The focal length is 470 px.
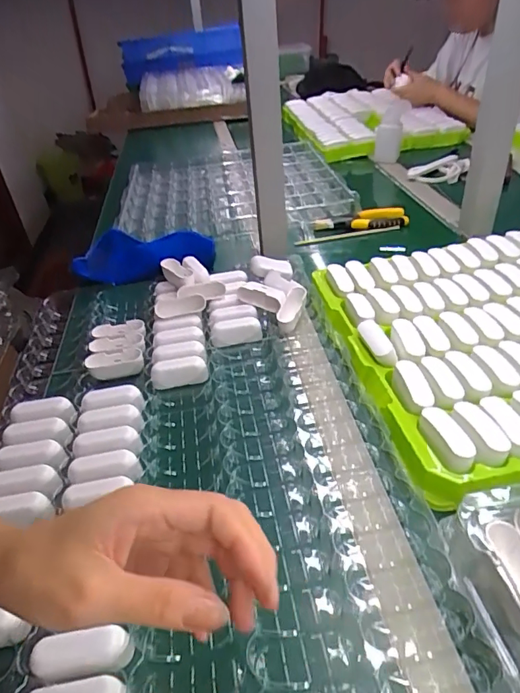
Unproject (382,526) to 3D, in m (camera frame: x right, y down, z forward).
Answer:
(0.100, 0.147, 0.383)

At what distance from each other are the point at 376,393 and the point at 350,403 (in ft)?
0.098

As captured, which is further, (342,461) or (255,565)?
(342,461)

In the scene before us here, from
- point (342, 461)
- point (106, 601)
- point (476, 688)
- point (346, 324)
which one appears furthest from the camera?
point (346, 324)

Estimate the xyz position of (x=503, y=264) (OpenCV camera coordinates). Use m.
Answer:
(0.327, -0.110, 0.629)

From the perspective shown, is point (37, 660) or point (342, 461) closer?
point (37, 660)

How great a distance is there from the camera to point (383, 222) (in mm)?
828

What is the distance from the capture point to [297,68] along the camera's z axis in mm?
2064

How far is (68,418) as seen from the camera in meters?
0.492

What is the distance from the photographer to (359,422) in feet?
1.563

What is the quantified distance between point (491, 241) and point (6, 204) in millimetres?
2322

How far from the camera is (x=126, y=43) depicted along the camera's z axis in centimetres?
184.0

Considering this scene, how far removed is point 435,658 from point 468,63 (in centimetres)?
140.8

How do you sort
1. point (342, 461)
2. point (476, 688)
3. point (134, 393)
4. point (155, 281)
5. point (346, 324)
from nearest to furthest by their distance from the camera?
1. point (476, 688)
2. point (342, 461)
3. point (134, 393)
4. point (346, 324)
5. point (155, 281)

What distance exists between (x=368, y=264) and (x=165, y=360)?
12.96 inches

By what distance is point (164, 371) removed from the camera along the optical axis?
1.768 feet

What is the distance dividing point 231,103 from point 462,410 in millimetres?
1533

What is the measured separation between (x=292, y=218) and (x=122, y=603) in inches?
30.65

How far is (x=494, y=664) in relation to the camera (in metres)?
0.293

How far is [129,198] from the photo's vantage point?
3.356ft

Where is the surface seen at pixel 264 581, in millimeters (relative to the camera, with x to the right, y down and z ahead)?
(2, 110, 218)

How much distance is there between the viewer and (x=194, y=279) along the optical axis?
649mm

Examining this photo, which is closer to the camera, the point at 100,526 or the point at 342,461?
the point at 100,526
